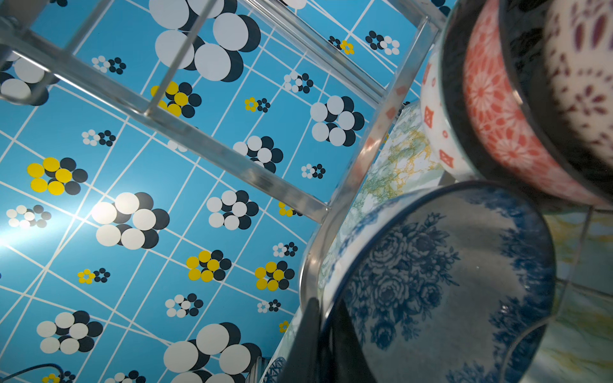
**Question:** From where this photo was taken, how far away is the spot at pixel (121, 182)? Use mm.
**Answer:** 491

**Question:** i need the depth for the spot at pixel (329, 320)
Use mm.
**Answer:** 73

**Question:** how far away is the spot at pixel (235, 183) from the camera in this shot
Use mm.
**Answer:** 542

